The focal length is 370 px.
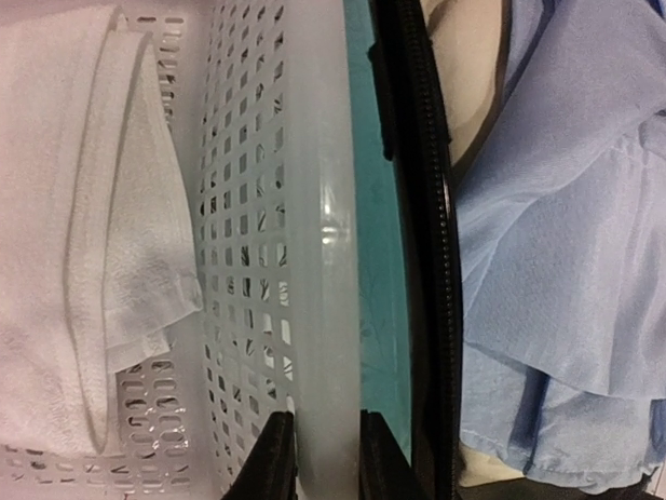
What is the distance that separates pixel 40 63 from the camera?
0.103 m

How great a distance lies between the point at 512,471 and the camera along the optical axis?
0.133m

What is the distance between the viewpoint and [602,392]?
10.5 cm

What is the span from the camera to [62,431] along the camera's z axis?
4.47 inches

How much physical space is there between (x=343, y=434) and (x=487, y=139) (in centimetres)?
8.9

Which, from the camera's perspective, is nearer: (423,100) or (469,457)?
(423,100)

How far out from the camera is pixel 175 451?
0.150m

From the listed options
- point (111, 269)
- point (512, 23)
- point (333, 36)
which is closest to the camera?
point (333, 36)

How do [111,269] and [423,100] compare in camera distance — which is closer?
[423,100]

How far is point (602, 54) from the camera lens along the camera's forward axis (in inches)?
3.29

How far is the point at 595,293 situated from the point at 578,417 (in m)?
0.046

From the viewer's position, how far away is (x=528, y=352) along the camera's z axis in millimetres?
104

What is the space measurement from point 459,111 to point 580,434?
12.4 cm

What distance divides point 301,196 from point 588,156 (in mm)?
82

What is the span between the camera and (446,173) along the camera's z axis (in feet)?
0.263

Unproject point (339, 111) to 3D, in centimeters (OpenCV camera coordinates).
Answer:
(0.1, -2.9, 7.3)

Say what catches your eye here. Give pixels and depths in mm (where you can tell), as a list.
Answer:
- white perforated plastic basket (324, 258)
- folded white towel (59, 203): 112 mm

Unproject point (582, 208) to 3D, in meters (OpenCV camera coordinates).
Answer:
(0.080, -0.013, 0.099)
